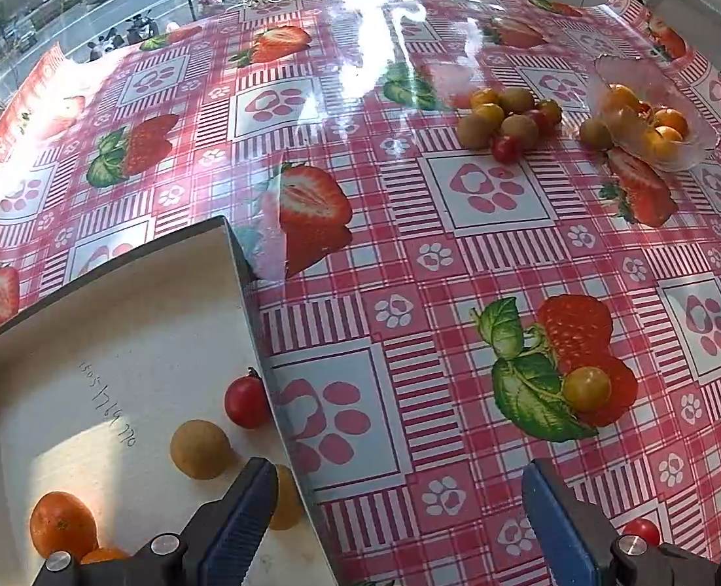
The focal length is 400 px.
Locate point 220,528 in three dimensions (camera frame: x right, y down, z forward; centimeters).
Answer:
(-3.4, 5.2, 7.7)

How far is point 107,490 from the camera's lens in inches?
6.22

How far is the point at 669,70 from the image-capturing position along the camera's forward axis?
1.125 ft

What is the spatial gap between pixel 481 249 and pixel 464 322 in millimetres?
48

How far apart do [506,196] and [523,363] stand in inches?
4.35

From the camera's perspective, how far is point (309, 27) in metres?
0.366

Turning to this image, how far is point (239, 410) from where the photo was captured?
16.2 cm

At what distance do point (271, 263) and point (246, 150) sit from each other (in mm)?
105

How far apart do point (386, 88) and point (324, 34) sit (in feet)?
0.433

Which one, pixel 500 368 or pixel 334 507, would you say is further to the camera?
pixel 500 368

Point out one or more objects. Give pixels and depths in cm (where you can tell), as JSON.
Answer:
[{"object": "red cherry tomato", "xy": [246, 402], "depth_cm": 16.3}, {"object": "grey-rimmed tray", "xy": [241, 316]}, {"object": "glass dish", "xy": [692, 147]}, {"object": "tan round fruit", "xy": [200, 448], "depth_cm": 15.0}]

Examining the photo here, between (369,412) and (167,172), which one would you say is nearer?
(369,412)

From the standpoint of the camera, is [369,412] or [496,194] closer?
[369,412]

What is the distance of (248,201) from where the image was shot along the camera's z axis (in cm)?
24.5

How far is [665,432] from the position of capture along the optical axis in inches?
6.46

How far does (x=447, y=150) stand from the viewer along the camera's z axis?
0.261 m

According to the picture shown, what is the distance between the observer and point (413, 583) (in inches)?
5.59

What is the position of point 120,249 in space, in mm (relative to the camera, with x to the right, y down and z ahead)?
(-161, -35, 236)
